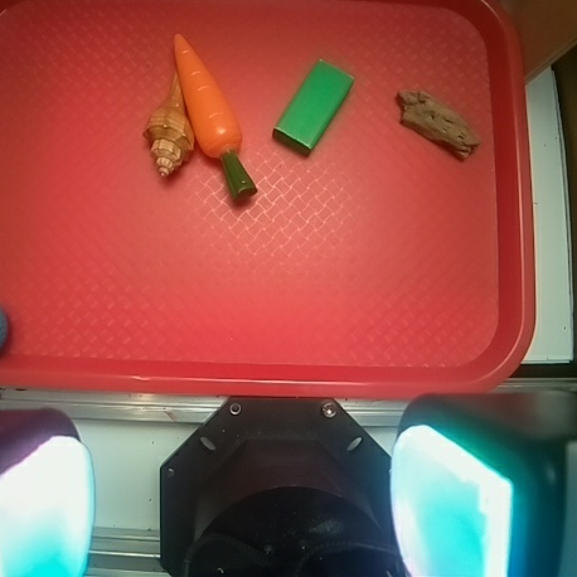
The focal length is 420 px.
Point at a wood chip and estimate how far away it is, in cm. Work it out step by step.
Pixel: (439, 122)
Opposite edges: (396, 98), (477, 145)
Size in the image = √((477 - 396)² + (145 - 98)²) = 94 px
True size ≈ 6.6 cm
Distance = focal length × true size / size in the image = 420 × 6.6 / 94 = 29.5 cm
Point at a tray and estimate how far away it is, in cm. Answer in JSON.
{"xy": [226, 314], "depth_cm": 28.4}
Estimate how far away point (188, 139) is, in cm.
27.6
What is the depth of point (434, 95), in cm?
29.9
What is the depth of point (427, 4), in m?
0.305
